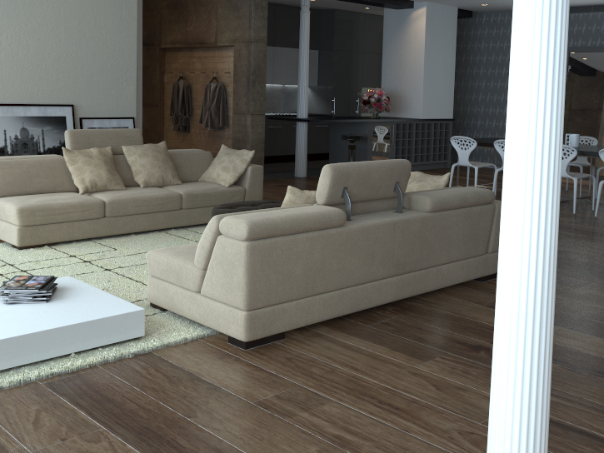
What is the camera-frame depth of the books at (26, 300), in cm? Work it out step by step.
Edges: (4, 301), (49, 299)
True span across the line of sight ≈ 25.3 cm
Span in pixels = √((49 - 4)² + (301 - 299)²) = 45 px
Focal length ≈ 740 px
Distance from the camera = focal length · true span / span in pixels = 740 · 25.3 / 45 = 416.0 cm
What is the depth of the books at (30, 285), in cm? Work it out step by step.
Edges: (2, 285), (54, 283)
True span across the line of sight ≈ 29.6 cm
Span in pixels = √((54 - 2)² + (285 - 283)²) = 52 px
Distance from the camera = focal length · true span / span in pixels = 740 · 29.6 / 52 = 421.2 cm
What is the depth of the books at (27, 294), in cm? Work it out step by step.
Edges: (3, 296), (56, 288)
True span across the line of sight ≈ 30.3 cm
Span in pixels = √((56 - 3)² + (296 - 288)²) = 54 px
Distance from the camera = focal length · true span / span in pixels = 740 · 30.3 / 54 = 415.2 cm
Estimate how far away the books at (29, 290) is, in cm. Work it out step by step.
Edges: (3, 295), (56, 284)
True span across the line of sight ≈ 30.8 cm
Span in pixels = √((56 - 3)² + (295 - 284)²) = 54 px
Distance from the camera = focal length · true span / span in pixels = 740 · 30.8 / 54 = 422.1 cm
